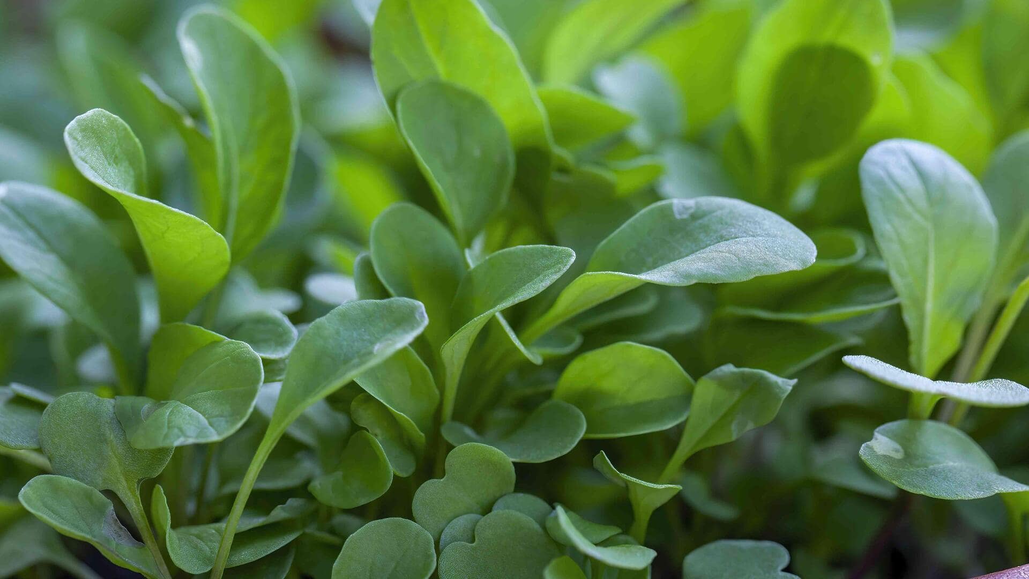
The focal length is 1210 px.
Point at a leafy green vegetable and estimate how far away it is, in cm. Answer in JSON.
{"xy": [242, 119], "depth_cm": 24.4}
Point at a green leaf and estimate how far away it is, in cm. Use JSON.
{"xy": [682, 252], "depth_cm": 21.2}
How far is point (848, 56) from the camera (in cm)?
25.4
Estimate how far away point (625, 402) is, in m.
0.227
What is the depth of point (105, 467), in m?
0.208
